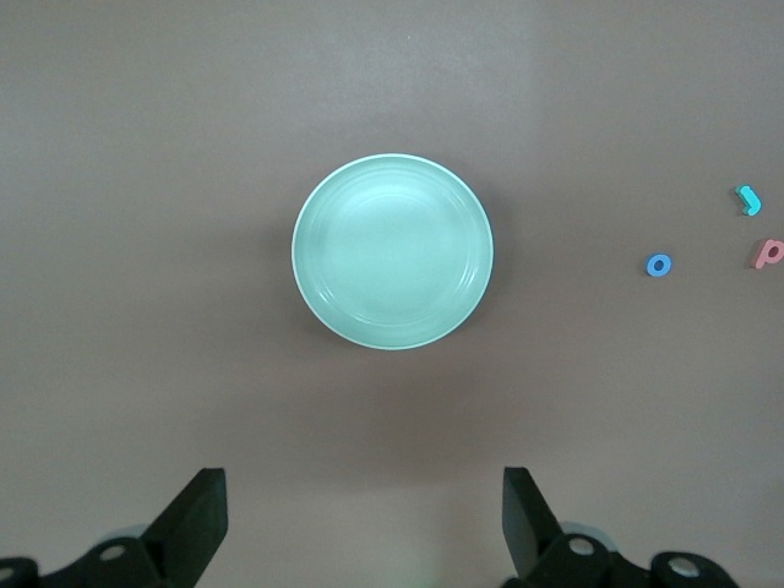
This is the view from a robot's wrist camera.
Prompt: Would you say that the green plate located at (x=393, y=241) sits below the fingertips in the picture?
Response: No.

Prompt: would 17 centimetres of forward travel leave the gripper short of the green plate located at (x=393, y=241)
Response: Yes.

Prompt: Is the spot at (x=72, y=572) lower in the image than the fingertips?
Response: Yes.

